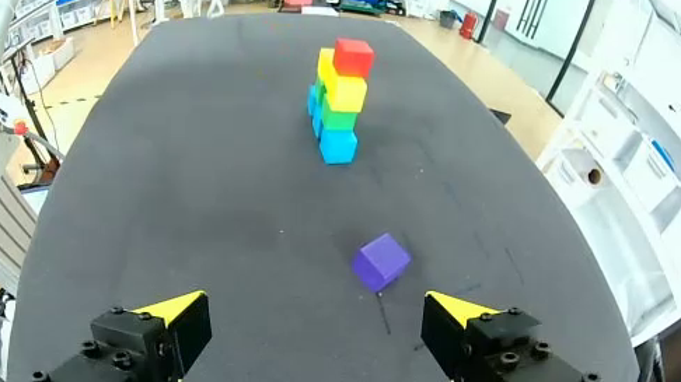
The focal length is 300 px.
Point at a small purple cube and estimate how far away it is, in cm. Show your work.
Location: (381, 259)
Edge pixels: (362, 280), (399, 243)
Size in the image = sqrt((399 - 362)**2 + (280 - 243)**2) = 52 px
True size ~ 4.0 cm
Depth = focal length * true size / size in the image = 300 * 4.0 / 52 = 23.1 cm
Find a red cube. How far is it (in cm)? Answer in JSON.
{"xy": [353, 55], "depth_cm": 25.4}
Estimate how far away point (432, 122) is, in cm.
40.4
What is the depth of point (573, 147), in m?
1.25
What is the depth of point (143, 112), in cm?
33.8
